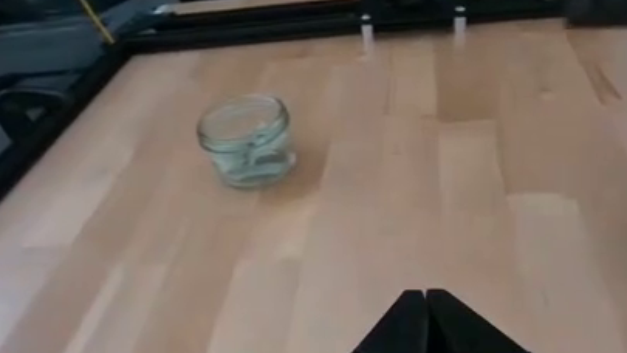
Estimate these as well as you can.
<question>Any idea how wide the container at (x=243, y=129) is? In cm, please.</question>
<answer>Best guess: 6.3 centimeters.</answer>
